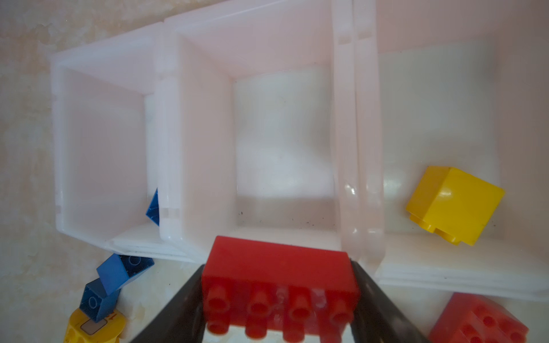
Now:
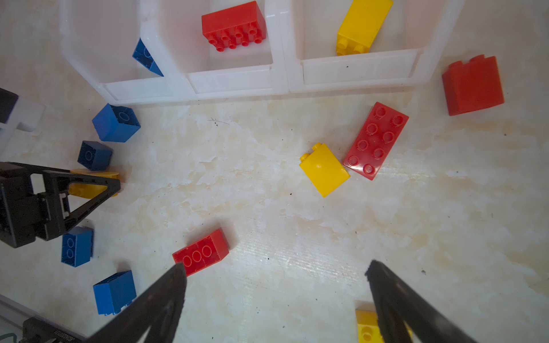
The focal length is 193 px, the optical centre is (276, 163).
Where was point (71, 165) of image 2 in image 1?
[72, 297]
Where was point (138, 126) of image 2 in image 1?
[151, 264]
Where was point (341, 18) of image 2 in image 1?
[408, 168]
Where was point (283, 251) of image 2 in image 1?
out of view
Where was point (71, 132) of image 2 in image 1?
[72, 257]
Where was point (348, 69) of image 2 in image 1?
[446, 280]
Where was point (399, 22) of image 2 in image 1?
[492, 182]
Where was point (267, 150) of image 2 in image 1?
hidden
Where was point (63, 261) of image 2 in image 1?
out of view
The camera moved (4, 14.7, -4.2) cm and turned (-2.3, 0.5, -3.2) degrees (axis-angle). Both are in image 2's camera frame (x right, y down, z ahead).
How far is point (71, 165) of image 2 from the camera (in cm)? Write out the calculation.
Match in image 1: (72, 297)
Lens distortion: small, but non-square pixels can throw off triangulation
Depth by eye ~ 32.2 cm
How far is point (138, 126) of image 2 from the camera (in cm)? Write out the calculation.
Match in image 1: (151, 264)
Lens distortion: small, but non-square pixels can throw off triangulation
Depth by eye ~ 27.6 cm
